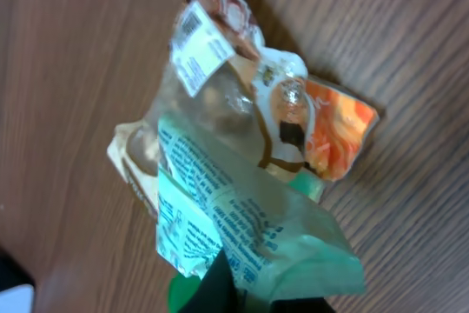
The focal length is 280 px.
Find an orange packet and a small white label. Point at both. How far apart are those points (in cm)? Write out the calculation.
Orange packet: at (334, 129), depth ≈ 16.3 cm
Small white label: at (199, 47), depth ≈ 17.3 cm
Offset across the image ≈ 9.6 cm
Depth offset = 17.3 - 16.3 = 1.0 cm
Total distance = √(offset across the image² + depth offset²) = √(9.6² + 1.0²) = 9.7 cm
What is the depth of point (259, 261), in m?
0.066
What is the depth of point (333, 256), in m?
0.069
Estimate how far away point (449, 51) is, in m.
0.158
